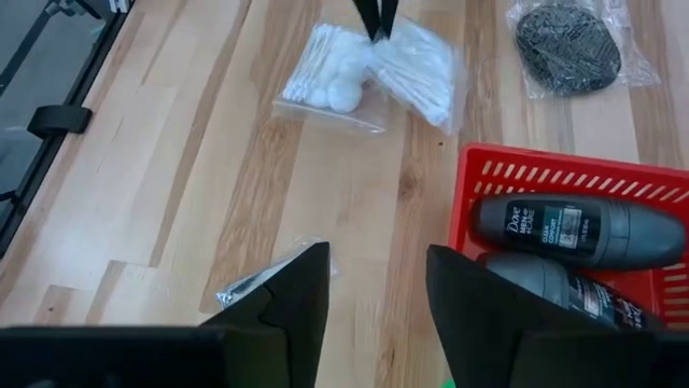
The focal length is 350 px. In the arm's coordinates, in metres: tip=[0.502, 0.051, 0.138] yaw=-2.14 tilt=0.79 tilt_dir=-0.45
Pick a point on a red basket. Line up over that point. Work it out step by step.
Red basket: at (501, 170)
Spot straight below the gripper: (385, 308)
Gap right in the picture ≈ 0.078 m
Gap up in the picture ≈ 0.080 m
Picture right, in the arm's axes = (cos(yaw), sin(yaw)) = (cos(-2.14), sin(-2.14)) = (-0.539, -0.842)
Picture up, in the arm's axes = (-sin(yaw), cos(yaw)) = (0.842, -0.539)
Move = gap right * picture right + gap up * picture up = 0.078 * (-0.539, -0.842) + 0.080 * (0.842, -0.539) = (0.025, -0.109) m
New position = tip + move = (0.502, 0.051) + (0.025, -0.109) = (0.527, -0.058) m
Distance to move = sqrt(0.025^2 + (-0.109)^2) = 0.112 m
Already lined up (within 0.02 m)? 0.112 >= 0.02, so no
